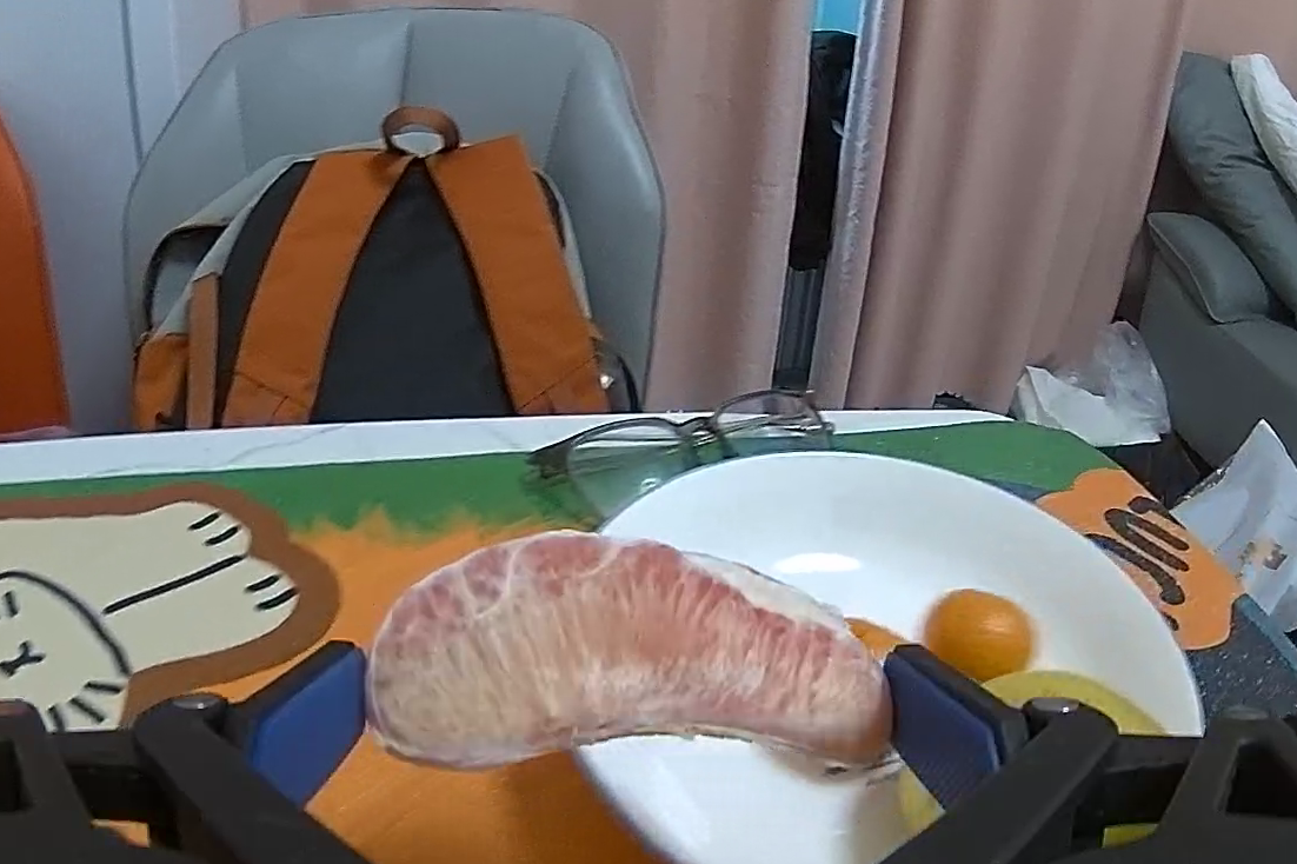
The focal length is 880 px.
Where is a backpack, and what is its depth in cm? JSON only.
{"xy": [385, 279], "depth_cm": 61.3}
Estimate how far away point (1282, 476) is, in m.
1.253
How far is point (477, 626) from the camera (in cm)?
13.5
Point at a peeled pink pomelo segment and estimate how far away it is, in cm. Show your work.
Pixel: (549, 640)
Endpoints: (627, 542), (629, 734)
Size in pixels = sqrt((629 - 627)**2 + (734 - 542)**2) = 192 px
True size ~ 3.2 cm
Distance from the camera = focal length * true size / size in pixels = 880 * 3.2 / 192 = 14.7 cm
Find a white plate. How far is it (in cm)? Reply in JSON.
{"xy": [869, 534], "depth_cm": 31.9}
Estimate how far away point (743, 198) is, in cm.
149.2
